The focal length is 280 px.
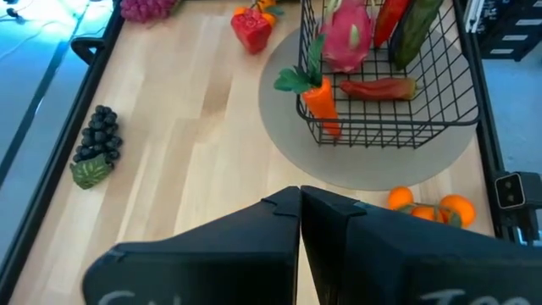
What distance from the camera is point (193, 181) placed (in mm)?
466

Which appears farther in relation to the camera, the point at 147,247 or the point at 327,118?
the point at 327,118

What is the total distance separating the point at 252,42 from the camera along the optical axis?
0.52 m

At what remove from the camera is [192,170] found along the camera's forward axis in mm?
475

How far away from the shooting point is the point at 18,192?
146.0cm

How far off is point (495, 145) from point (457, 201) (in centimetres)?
13.6

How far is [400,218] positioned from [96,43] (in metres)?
0.71

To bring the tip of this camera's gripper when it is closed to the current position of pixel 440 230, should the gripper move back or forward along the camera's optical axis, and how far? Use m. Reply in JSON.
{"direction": "back", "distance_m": 0.055}

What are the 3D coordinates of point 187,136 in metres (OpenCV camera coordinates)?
(-0.157, -0.033, 0.502)

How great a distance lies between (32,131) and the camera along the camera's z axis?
1622 millimetres

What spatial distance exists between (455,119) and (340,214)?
0.48m

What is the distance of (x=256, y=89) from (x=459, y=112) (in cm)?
35.5

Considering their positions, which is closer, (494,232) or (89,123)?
(494,232)

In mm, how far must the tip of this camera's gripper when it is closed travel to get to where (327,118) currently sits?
298

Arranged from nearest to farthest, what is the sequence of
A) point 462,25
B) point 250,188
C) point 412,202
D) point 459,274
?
point 459,274 → point 412,202 → point 250,188 → point 462,25

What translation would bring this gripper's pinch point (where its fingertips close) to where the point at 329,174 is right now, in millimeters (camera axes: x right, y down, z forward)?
(80, 13, 335)

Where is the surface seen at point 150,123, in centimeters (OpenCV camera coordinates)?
(-23.6, -6.1, 52.3)

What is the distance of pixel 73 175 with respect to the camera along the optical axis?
0.45 metres

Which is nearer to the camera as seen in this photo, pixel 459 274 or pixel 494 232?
pixel 459 274

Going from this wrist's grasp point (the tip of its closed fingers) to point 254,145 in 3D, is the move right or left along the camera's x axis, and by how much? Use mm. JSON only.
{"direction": "left", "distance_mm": 43}

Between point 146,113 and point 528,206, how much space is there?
0.62 meters

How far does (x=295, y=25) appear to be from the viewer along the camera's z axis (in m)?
0.58

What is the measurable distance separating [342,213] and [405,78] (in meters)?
0.47

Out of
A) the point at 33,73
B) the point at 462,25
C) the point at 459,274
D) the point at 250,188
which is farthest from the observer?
the point at 33,73

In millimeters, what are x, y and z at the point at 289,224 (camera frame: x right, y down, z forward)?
(3, 15, 61)

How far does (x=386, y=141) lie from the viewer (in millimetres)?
447

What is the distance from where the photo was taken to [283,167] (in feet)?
1.51
